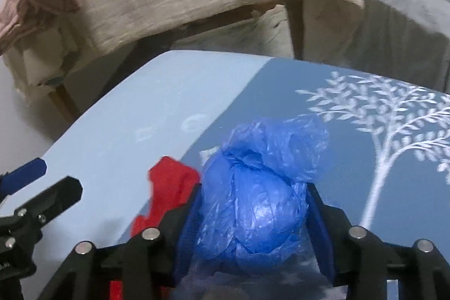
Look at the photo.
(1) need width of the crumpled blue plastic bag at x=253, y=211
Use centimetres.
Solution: 4.8 centimetres
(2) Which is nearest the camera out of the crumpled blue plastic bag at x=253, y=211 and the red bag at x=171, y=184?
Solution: the crumpled blue plastic bag
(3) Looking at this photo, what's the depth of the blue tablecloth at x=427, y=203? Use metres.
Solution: 0.135 metres
